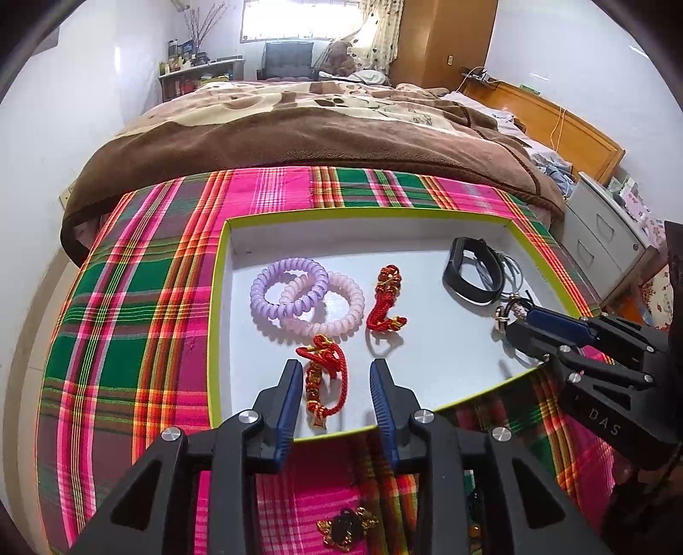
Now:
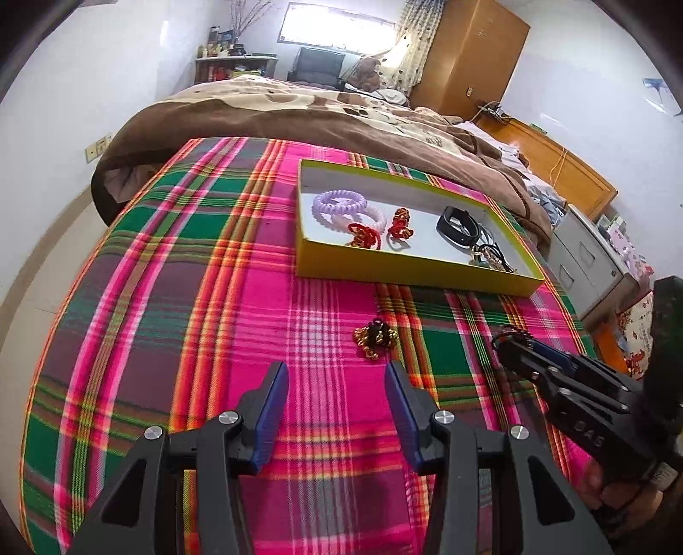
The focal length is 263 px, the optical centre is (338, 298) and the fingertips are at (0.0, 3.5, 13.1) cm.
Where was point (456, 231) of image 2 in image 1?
[473, 287]
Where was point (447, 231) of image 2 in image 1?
[458, 286]
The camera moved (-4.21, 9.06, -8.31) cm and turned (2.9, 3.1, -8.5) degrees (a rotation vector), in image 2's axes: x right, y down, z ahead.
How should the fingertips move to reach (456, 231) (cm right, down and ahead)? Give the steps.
In image 1: (473, 287)
Lens distortion: too large to triangulate
Depth by eye ≈ 26.8 cm
Right of the camera ≈ 13.3 cm
Down from the camera ≈ -7.6 cm
Offset = (right, down, depth) − fingertips = (13.3, -7.6, 26.8) − (0.0, 3.5, 13.1) = (13.3, -11.1, 13.7) cm
If I closed now, would that point be between the fingertips? no
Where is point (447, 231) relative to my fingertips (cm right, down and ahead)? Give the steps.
In image 1: (458, 286)
Lens distortion: too large to triangulate
Depth by eye ≈ 27.5 cm
Right of the camera ≈ 12.4 cm
Down from the camera ≈ -7.7 cm
Offset = (right, down, depth) − fingertips = (12.4, -7.7, 27.5) − (0.0, 3.5, 13.1) = (12.4, -11.2, 14.4) cm
If I closed now, would that point be between the fingertips? no
